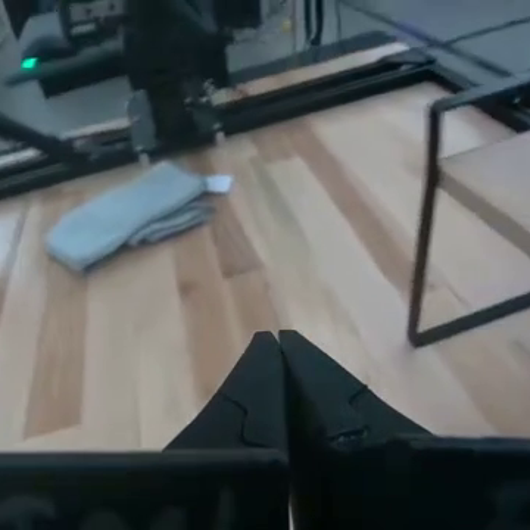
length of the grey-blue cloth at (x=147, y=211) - 187 mm
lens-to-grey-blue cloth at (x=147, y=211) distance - 517 mm
